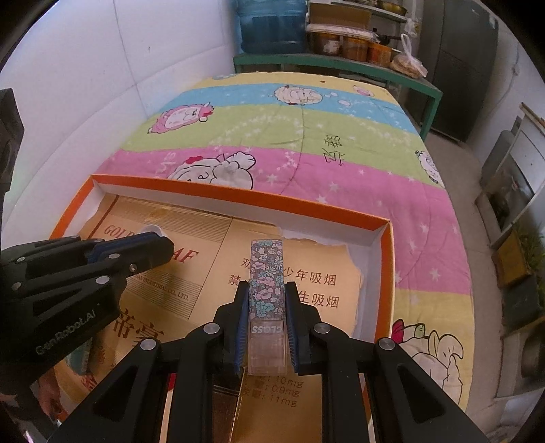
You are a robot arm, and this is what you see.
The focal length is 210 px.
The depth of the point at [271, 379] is 0.100 m.
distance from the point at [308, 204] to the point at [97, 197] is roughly 0.240 m
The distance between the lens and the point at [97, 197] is 0.188 m.
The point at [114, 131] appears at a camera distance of 0.269 m.
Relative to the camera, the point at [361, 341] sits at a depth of 0.071 m.
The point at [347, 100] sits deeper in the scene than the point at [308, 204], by 0.172 m.
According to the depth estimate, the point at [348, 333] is 0.112 m from the camera.
